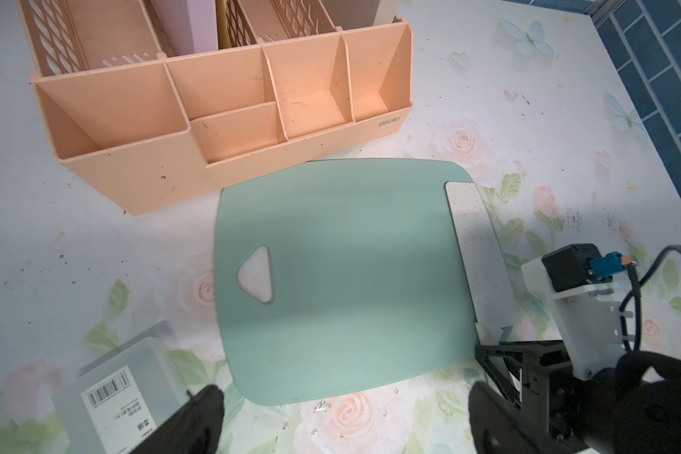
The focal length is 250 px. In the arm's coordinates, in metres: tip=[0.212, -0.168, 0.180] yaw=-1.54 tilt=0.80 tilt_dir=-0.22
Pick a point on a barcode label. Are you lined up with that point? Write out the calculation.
Barcode label: pixel (119, 393)
Going straight down, the gripper lands at: (304, 341)
Gap right in the picture: about -0.143 m
Gap up in the picture: about -0.032 m
Picture right, in the arm's axes = (cos(yaw), sin(yaw)) = (cos(-1.54), sin(-1.54)) = (0.031, -1.000)
Picture up, in the arm's axes = (-sin(yaw), cos(yaw)) = (1.000, 0.031)
Move = gap right * picture right + gap up * picture up = -0.143 * (0.031, -1.000) + (-0.032) * (1.000, 0.031) = (-0.036, 0.142) m
New position = tip + move = (0.212, -0.168) + (-0.036, 0.142) = (0.176, -0.026) m
Distance to move = sqrt((-0.036)^2 + 0.142^2) = 0.146 m
Lined up (within 0.02 m)? 0.146 >= 0.02, so no
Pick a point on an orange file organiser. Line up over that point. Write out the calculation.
Orange file organiser: pixel (226, 118)
Going straight down, the gripper lands at: (304, 341)
Gap right in the picture: about -0.085 m
Gap up in the picture: about 0.185 m
Picture right, in the arm's axes = (cos(yaw), sin(yaw)) = (cos(-1.54), sin(-1.54)) = (0.031, -1.000)
Picture up, in the arm's axes = (-sin(yaw), cos(yaw)) = (1.000, 0.031)
Move = gap right * picture right + gap up * picture up = -0.085 * (0.031, -1.000) + 0.185 * (1.000, 0.031) = (0.182, 0.091) m
New position = tip + move = (0.212, -0.168) + (0.182, 0.091) = (0.394, -0.077) m
Distance to move = sqrt(0.182^2 + 0.091^2) = 0.203 m
Lined up to begin with (within 0.02 m)? 0.203 >= 0.02, so no
